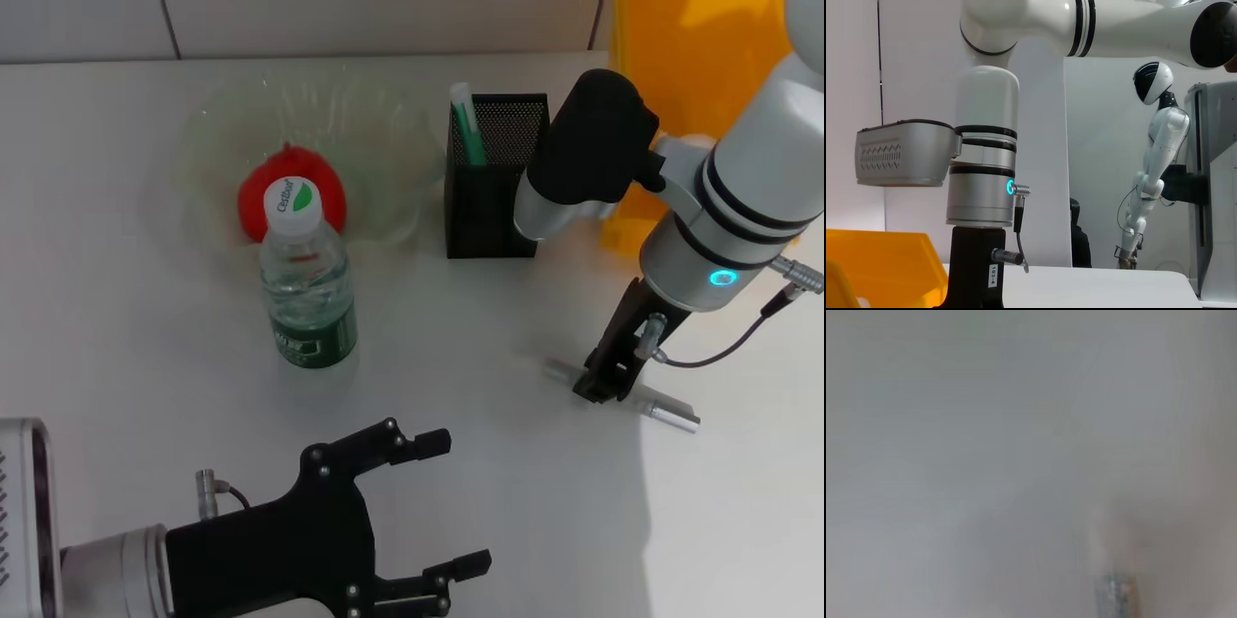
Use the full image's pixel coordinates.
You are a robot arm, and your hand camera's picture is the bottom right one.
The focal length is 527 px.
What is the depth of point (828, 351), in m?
0.212
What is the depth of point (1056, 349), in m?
0.209
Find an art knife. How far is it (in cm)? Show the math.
Location: (1117, 601)
Edges: (1089, 571), (1134, 567)
Span in pixels = √((1134 − 1089)² + (571 − 567)²) = 45 px
True span ≈ 1.7 cm
Depth = focal length × true span ÷ span in pixels = 527 × 1.7 ÷ 45 = 19.9 cm
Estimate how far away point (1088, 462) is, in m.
0.201
